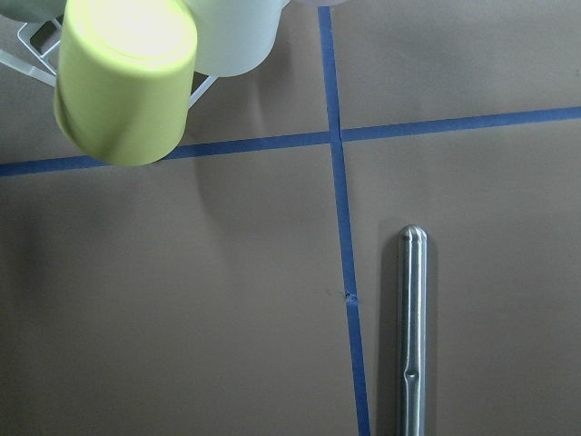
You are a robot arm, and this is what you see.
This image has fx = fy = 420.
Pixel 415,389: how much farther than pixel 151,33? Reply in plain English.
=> Depth difference is 6 inches.
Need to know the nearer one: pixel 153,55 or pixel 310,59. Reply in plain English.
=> pixel 153,55
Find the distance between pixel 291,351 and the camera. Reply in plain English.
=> Somewhere near 14 inches.
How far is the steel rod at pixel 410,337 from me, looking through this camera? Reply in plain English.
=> 13 inches.
